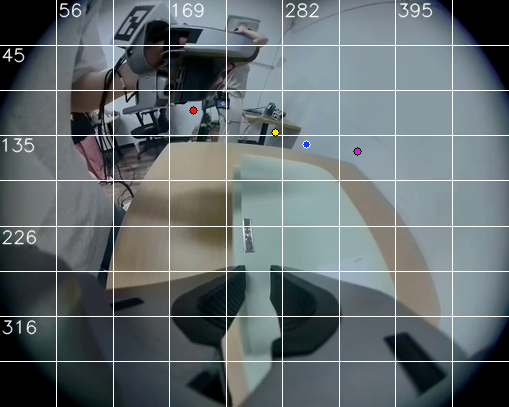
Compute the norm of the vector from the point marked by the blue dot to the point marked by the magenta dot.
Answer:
625mm.
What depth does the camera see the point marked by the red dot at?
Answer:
1758mm.
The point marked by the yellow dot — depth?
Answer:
1793mm.
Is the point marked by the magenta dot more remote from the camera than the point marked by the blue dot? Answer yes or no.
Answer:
No.
